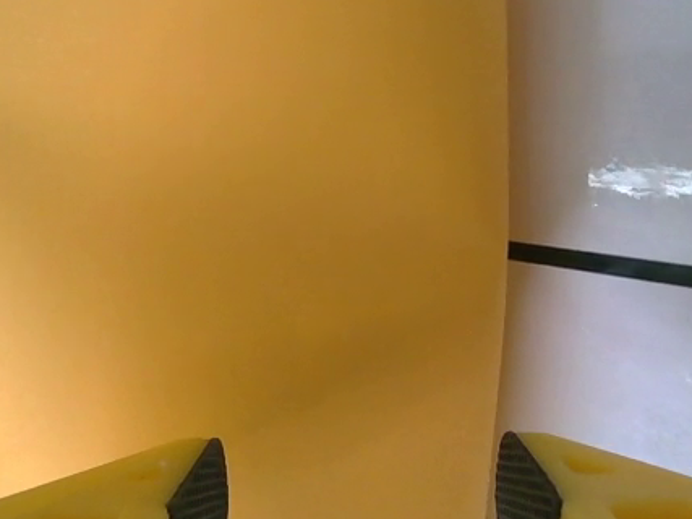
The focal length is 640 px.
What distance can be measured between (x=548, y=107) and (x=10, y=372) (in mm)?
106

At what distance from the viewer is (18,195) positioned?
0.091m

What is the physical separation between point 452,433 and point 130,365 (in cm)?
5.8

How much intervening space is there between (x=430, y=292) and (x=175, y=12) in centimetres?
5.8

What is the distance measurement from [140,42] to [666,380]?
106 millimetres

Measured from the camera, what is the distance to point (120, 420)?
0.336 feet

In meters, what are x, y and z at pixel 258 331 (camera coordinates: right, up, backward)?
(-0.014, -0.011, -0.100)

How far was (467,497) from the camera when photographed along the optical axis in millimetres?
124

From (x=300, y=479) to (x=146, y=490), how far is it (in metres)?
0.039

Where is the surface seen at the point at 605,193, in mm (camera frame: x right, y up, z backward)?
(49, 12, -119)

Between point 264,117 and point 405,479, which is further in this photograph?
point 405,479

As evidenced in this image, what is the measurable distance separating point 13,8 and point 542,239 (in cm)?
10.0

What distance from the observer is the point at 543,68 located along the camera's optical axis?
124 millimetres

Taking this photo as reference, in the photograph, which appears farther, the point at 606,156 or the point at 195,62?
the point at 606,156

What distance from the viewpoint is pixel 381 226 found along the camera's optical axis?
4.00 inches

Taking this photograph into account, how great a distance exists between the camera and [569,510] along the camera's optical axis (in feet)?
0.225

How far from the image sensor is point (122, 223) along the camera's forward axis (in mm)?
94

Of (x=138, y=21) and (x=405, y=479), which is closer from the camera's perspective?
(x=138, y=21)

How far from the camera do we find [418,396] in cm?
11.3

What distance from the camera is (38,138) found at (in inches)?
3.50

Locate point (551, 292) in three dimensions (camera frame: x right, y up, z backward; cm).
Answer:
(4.1, -0.7, -12.9)
